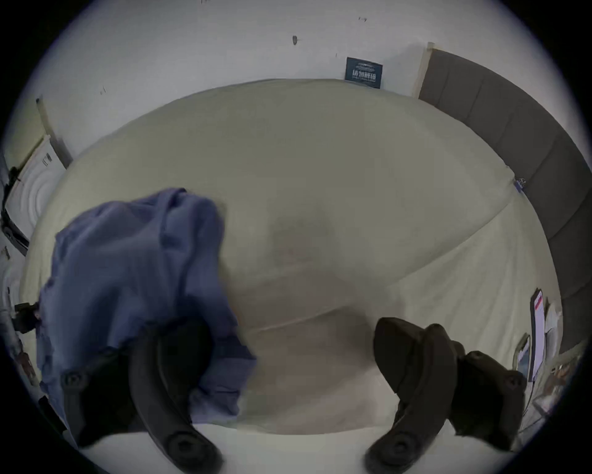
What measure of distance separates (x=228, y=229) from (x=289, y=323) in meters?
0.082

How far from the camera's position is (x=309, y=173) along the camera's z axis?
16.1 cm

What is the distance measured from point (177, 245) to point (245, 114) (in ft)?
0.895

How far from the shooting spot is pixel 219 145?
7.64 inches

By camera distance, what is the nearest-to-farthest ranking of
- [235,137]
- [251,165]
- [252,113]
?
[251,165] → [235,137] → [252,113]

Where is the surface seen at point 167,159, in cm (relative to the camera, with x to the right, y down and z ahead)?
(-18.1, -10.9, 18.6)

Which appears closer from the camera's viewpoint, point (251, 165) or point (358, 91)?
point (251, 165)

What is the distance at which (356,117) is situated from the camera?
0.249 metres

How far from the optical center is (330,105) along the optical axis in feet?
0.909

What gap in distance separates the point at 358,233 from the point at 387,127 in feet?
0.768

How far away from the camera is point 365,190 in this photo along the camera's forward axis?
0.151 metres

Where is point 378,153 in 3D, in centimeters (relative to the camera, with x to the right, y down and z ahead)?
(10.2, -10.4, 18.6)

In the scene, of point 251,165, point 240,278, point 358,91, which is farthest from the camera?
point 358,91

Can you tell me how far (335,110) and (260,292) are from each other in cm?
32.2

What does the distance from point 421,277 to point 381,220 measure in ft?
0.186

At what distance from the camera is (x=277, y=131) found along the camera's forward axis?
20.8 cm

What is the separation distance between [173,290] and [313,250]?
0.306ft

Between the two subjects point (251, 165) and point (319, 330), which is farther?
point (251, 165)

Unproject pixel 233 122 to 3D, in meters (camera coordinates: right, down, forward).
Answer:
(-0.102, -0.186, 0.233)

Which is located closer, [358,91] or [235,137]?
[235,137]

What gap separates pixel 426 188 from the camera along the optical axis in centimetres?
15.7

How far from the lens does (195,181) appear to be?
0.518 ft

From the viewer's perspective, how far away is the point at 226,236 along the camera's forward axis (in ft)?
0.413
